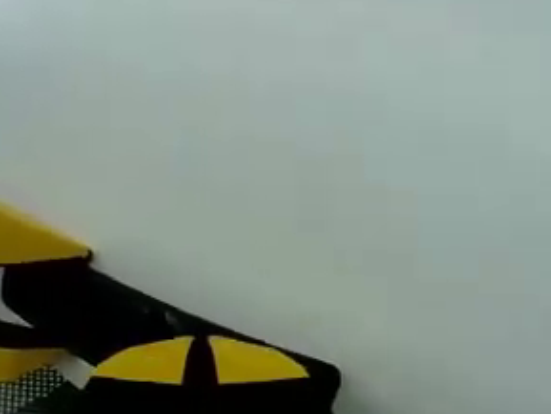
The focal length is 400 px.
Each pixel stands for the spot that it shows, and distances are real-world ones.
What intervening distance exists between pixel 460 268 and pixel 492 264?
0.012m

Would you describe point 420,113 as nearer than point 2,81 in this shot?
Yes

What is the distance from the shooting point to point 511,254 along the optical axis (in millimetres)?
116

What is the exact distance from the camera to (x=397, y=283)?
0.414 ft

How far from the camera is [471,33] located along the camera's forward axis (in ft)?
0.389

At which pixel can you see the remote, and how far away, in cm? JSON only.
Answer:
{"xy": [100, 306], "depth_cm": 14.0}

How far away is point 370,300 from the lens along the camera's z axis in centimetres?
12.8

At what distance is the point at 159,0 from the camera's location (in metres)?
0.152

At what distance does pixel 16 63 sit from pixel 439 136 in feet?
0.687

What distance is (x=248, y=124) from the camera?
14.1 cm

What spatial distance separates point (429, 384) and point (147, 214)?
123mm

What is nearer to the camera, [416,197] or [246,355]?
[246,355]

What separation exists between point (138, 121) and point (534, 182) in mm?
151

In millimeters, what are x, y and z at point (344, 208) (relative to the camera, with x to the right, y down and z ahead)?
(23, 1, 131)

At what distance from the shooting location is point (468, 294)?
120 mm

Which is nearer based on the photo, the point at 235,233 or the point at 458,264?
the point at 458,264

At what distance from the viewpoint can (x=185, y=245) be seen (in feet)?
0.481

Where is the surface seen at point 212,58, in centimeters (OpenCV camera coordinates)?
(-2.3, -5.7, 14.5)
